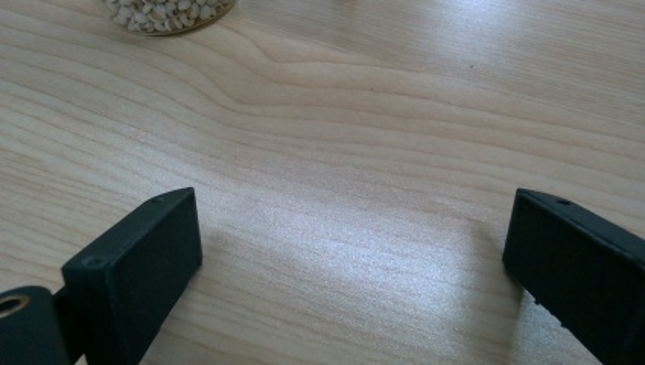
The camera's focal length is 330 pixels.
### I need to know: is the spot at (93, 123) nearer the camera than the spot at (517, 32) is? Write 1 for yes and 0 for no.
1

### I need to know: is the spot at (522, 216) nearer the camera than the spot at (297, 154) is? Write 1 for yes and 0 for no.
1

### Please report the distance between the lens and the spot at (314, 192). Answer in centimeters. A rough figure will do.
~11 cm

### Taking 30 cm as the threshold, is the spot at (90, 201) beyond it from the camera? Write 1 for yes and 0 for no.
0

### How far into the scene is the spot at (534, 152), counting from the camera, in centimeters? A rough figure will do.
~12 cm

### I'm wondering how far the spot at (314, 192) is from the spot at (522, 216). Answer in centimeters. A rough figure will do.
~6 cm

